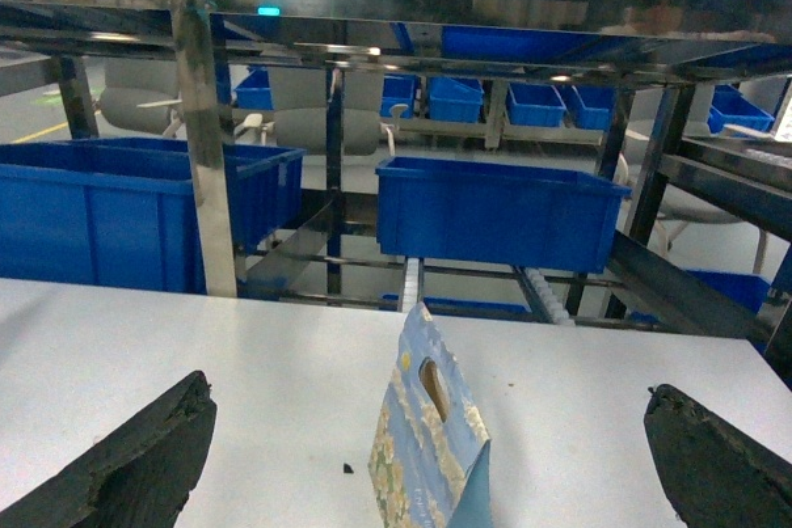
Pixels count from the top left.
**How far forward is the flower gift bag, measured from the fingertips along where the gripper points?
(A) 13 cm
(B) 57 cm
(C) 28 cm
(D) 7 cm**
A

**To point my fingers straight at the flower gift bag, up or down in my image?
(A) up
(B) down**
B

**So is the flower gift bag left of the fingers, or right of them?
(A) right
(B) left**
A

